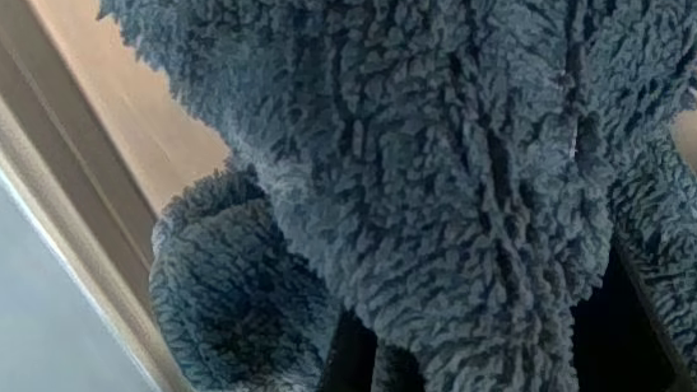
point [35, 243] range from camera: 18.4 in
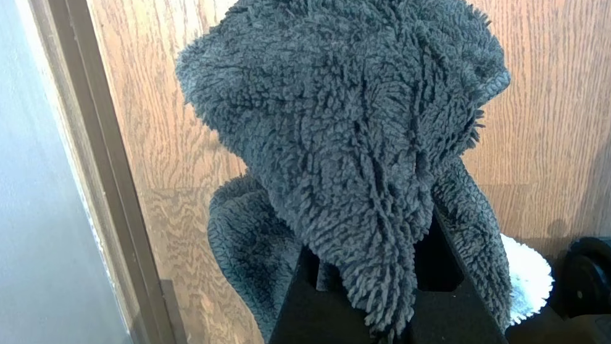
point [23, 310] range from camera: 14.5 in
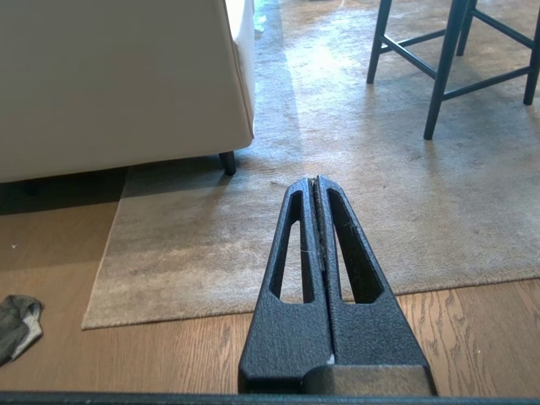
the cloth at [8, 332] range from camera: 33.3 in
